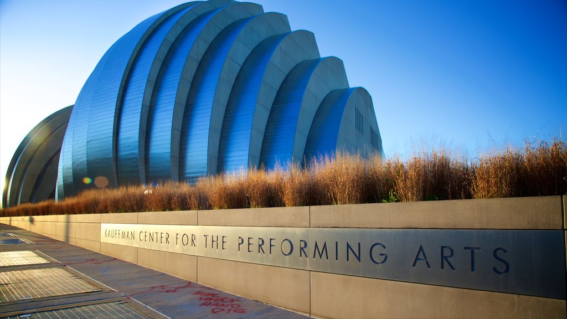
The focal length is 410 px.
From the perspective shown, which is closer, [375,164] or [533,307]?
[533,307]

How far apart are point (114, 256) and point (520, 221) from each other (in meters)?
12.3

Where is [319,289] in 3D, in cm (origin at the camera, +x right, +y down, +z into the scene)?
(56, 201, 628)

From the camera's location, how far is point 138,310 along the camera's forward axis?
21.6 feet

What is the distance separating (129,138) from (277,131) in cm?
1094

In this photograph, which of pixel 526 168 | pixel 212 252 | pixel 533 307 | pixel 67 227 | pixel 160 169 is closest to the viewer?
pixel 533 307

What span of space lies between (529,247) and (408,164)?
2380mm

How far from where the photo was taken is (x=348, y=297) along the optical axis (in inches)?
231

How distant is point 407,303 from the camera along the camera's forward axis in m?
5.14

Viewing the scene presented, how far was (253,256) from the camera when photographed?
7531 millimetres

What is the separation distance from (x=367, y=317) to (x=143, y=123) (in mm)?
27227

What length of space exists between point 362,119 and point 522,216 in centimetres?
3473

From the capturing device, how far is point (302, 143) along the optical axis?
99.1ft

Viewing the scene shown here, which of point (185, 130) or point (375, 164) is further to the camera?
point (185, 130)

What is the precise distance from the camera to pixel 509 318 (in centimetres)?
440

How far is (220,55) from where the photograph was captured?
3061cm

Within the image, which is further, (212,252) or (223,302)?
(212,252)

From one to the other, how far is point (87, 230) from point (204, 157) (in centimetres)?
1221

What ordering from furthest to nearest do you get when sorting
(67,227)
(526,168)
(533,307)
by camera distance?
(67,227) > (526,168) > (533,307)

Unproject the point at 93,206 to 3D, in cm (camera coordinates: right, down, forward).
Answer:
(-815, 201, 1738)

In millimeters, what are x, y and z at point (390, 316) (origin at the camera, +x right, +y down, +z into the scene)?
(1395, 2043, 5277)

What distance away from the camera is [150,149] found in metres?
29.6

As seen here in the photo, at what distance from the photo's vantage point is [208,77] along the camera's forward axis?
98.1 feet
